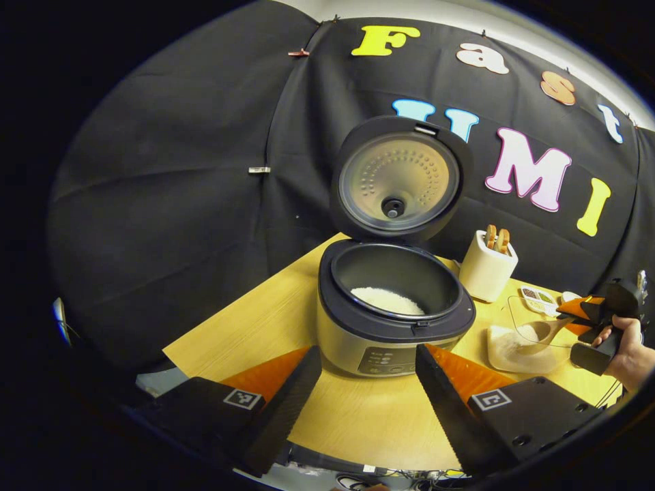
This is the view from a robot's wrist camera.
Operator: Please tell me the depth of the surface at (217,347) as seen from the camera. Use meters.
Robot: Around 0.307 meters
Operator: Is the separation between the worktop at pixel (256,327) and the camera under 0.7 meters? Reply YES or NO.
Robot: YES
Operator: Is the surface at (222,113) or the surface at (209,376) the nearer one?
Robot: The surface at (209,376)
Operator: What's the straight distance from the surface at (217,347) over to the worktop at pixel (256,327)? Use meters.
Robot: Around 0.093 meters
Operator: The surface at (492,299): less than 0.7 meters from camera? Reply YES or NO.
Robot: YES
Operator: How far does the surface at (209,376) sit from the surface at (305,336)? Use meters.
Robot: Around 0.200 meters
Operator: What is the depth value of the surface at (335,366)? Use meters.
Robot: Around 0.308 meters
